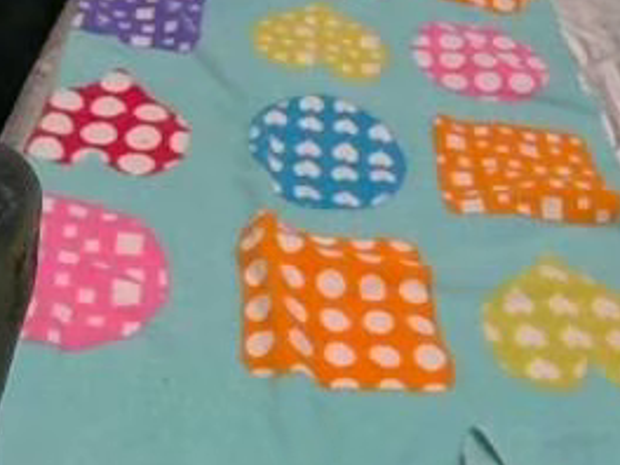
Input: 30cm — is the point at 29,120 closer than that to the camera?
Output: No.
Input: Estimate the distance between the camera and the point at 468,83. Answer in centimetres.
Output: 82.6cm.
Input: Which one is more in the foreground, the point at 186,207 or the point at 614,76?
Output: The point at 186,207.
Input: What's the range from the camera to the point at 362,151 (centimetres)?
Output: 72.6cm.
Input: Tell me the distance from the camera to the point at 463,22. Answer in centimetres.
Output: 90.3cm.
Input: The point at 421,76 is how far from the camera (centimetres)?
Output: 81.9cm.
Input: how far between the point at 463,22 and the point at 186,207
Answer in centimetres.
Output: 39.5cm.
